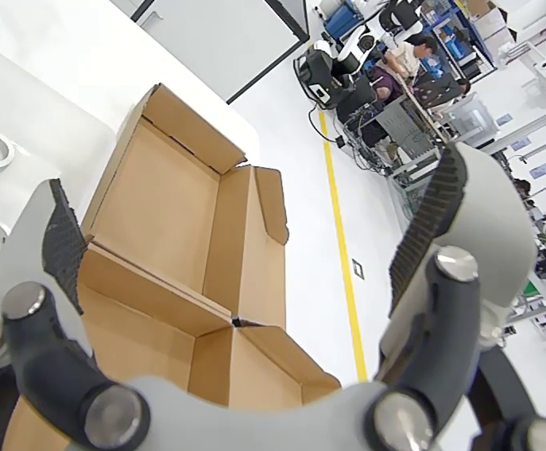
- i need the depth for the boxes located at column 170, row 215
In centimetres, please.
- roughly 59.0 cm
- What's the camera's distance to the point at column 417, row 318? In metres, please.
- roughly 0.078 m
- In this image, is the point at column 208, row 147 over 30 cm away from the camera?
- yep
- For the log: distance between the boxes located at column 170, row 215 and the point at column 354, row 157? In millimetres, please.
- roughly 3463 mm
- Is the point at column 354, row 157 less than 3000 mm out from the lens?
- nope
